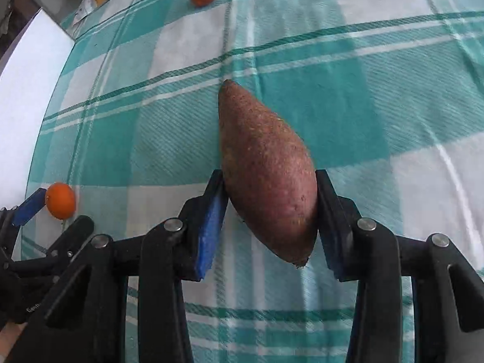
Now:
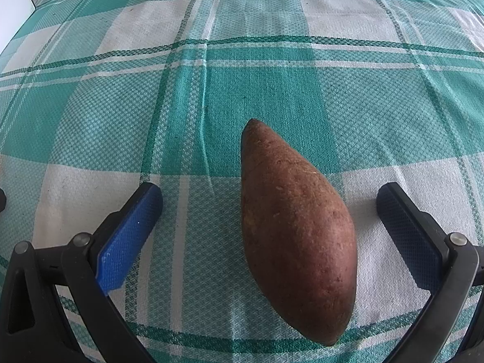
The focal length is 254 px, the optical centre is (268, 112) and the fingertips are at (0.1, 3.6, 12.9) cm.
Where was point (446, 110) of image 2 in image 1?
out of view
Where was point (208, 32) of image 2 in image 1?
[251, 39]
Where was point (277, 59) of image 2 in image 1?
[320, 55]
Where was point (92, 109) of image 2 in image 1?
[160, 131]
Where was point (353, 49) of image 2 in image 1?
[390, 30]
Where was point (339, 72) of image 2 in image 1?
[379, 57]
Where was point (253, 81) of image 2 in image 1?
[302, 81]
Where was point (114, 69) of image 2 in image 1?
[171, 90]
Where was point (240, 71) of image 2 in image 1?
[288, 74]
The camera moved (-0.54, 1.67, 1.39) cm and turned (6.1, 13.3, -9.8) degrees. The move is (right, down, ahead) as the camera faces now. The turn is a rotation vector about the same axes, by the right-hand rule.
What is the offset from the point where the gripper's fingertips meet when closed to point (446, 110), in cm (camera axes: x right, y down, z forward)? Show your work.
Match in image 1: out of view, so can't triangulate
Depth ≈ 13.7 cm
Right of the camera ≈ 11.7 cm
Down from the camera ≈ -0.1 cm
From the fingertips = (right, down, depth) - fingertips = (11.7, -0.1, 13.7) - (0.1, 3.6, 12.9) = (11.6, -3.7, 0.8) cm
Between the fingers? no
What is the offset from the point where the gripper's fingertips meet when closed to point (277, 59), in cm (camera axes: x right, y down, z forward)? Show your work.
Match in image 1: (320, 55)
Lens distortion: small
Without the rotation = (320, 55) rotated by (-6.1, -13.3, 9.8) degrees = (266, 88)
Shift in y = 88 - 59 = 29 px
Pixels from centre = 88 - 112 = -24 px
Depth = (focal length * move down - pixels from centre * move ahead) / shift = (254 * 1.67 - (-24) * 1.39) / 29 = (424.18 - (-33.36)) / 29 = 457.54 / 29 = 15.8 cm
Right of the camera = (x - centre x) * depth / focal length = (277 - 268) * 15.8 / 254 = 0.6 cm
Down from the camera = (y - centre y) * depth / focal length = (59 - 112) * 15.8 / 254 = -3.3 cm
From the fingertips = (right, down, depth) - fingertips = (0.6, -3.3, 15.8) - (0.1, 3.6, 12.9) = (0.5, -6.9, 2.9) cm
Between the fingers? no
